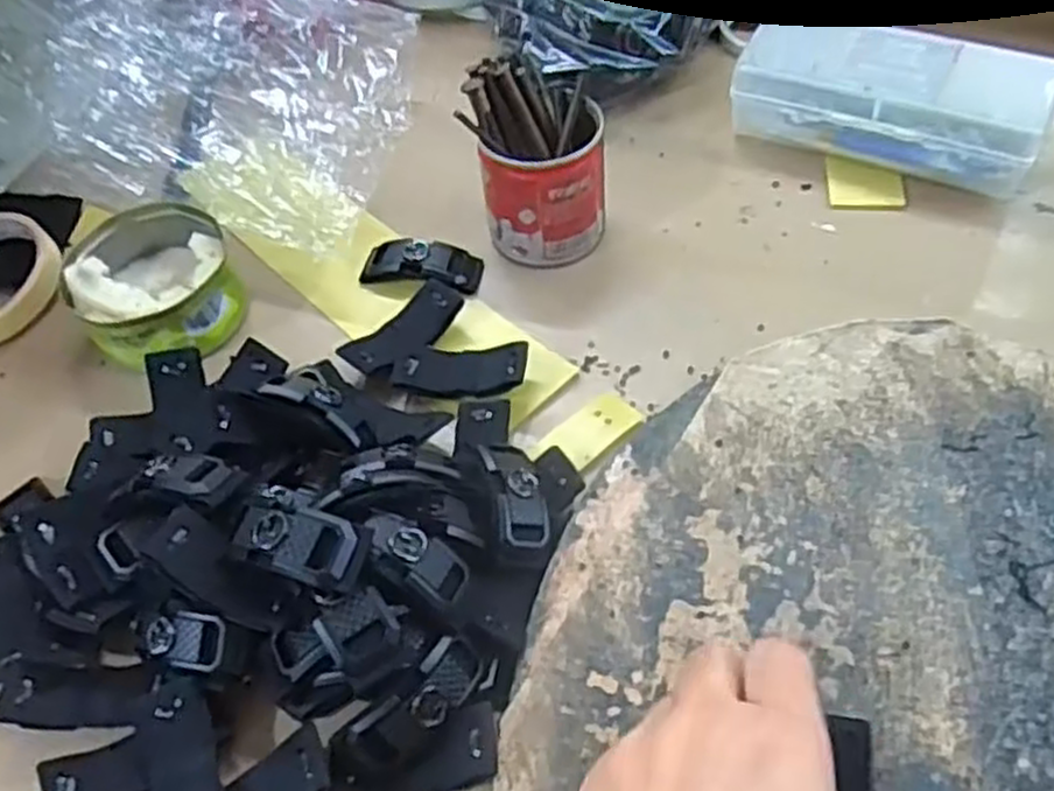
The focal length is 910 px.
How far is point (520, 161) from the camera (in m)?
0.449
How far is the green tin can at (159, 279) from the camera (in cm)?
47.6
